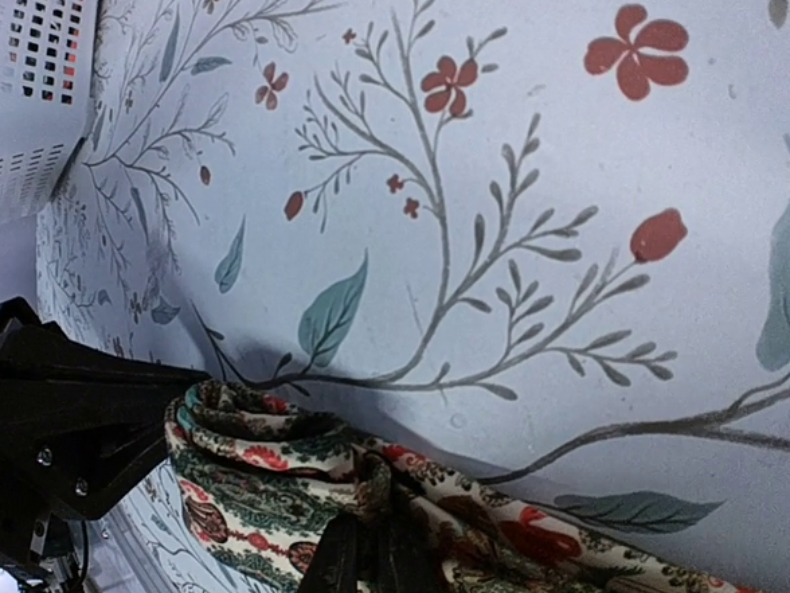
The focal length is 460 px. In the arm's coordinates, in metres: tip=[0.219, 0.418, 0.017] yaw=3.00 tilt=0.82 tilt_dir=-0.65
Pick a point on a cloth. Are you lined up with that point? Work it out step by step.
Cloth: pixel (269, 469)
Where the gripper would land, going straight down: (368, 534)
Gap right in the image ≈ -0.016 m
Gap up in the image ≈ 0.015 m
Image right, in the arm's axes = (cos(yaw), sin(yaw)) = (cos(3.00), sin(3.00)) = (-0.990, 0.141)
Image up, in the arm's axes = (-sin(yaw), cos(yaw)) = (-0.141, -0.990)
Move = gap right * image right + gap up * image up = -0.016 * (-0.990, 0.141) + 0.015 * (-0.141, -0.990) = (0.014, -0.017) m
Target = tip + move = (0.219, 0.418) + (0.014, -0.017) = (0.233, 0.401) m
Distance to move = sqrt(0.014^2 + (-0.017)^2) = 0.022 m
Lined up (within 0.02 m)? 0.022 >= 0.02, so no
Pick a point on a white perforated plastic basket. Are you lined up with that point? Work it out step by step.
White perforated plastic basket: pixel (15, 43)
Where the gripper would land, going straight down: (368, 534)
Gap right in the image ≈ -0.218 m
Gap up in the image ≈ 0.199 m
Image right, in the arm's axes = (cos(yaw), sin(yaw)) = (cos(3.00), sin(3.00)) = (-0.990, 0.141)
Image up, in the arm's axes = (-sin(yaw), cos(yaw)) = (-0.141, -0.990)
Move = gap right * image right + gap up * image up = -0.218 * (-0.990, 0.141) + 0.199 * (-0.141, -0.990) = (0.188, -0.228) m
Target = tip + move = (0.219, 0.418) + (0.188, -0.228) = (0.407, 0.190) m
Distance to move = sqrt(0.188^2 + (-0.228)^2) = 0.296 m
Lined up (within 0.02 m)? 0.296 >= 0.02, so no
